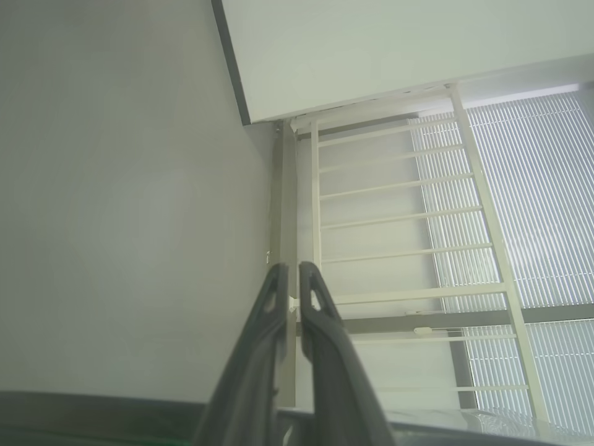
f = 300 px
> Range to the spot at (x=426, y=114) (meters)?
The spot at (x=426, y=114) sits about 1.71 meters away.
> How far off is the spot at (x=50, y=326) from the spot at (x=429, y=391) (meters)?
My estimate is 1.29 meters.
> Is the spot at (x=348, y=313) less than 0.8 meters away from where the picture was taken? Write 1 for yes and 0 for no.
0
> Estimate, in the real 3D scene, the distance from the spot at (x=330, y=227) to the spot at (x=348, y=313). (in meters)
Around 0.43 meters.
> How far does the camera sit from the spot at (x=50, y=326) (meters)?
Around 0.51 meters.
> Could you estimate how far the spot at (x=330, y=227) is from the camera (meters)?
About 1.53 meters.
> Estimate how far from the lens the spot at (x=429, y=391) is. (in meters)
Its depth is about 1.18 meters.
